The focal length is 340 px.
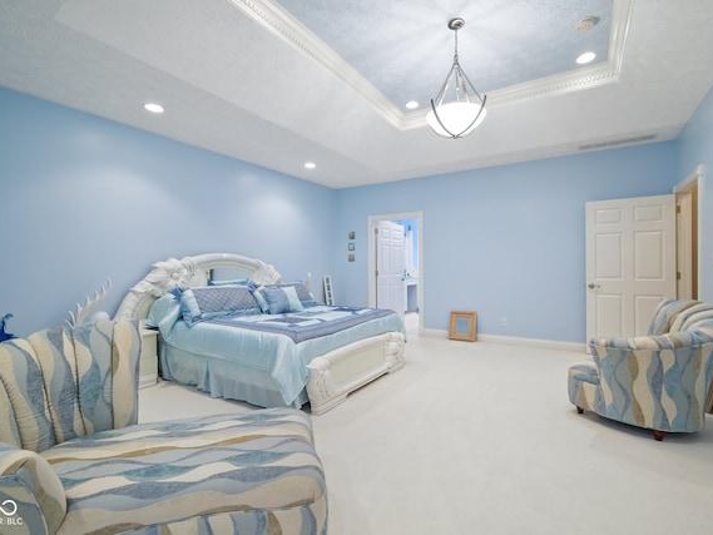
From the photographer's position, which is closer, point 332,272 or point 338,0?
point 338,0

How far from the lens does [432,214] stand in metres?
5.64

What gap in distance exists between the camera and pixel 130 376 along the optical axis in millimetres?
1700

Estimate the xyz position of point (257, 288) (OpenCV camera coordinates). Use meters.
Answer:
(-1.27, 0.27, 4.41)

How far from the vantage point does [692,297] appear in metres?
3.89

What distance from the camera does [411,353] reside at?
15.0 feet

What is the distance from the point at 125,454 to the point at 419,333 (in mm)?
4862

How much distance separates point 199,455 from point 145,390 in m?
2.71

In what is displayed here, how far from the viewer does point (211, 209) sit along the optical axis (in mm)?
4518

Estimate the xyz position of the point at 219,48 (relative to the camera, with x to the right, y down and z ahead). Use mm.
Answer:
(-1037, -1671, 2621)

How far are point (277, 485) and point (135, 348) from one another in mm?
1085

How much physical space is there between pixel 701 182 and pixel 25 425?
508 cm

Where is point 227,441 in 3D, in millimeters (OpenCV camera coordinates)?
(-530, 718, 1416)

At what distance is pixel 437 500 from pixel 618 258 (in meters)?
3.96

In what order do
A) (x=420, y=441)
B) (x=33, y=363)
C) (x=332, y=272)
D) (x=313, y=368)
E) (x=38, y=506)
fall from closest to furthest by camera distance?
(x=38, y=506) → (x=33, y=363) → (x=420, y=441) → (x=313, y=368) → (x=332, y=272)

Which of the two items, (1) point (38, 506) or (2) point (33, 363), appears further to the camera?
(2) point (33, 363)

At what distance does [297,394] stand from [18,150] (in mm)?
3211

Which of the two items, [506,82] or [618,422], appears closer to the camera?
[618,422]

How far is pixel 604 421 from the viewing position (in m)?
2.55

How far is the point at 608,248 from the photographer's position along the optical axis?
421 centimetres

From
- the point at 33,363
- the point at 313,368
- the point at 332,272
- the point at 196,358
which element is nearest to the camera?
the point at 33,363

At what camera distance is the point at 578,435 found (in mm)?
2359

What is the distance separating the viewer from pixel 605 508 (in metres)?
1.65
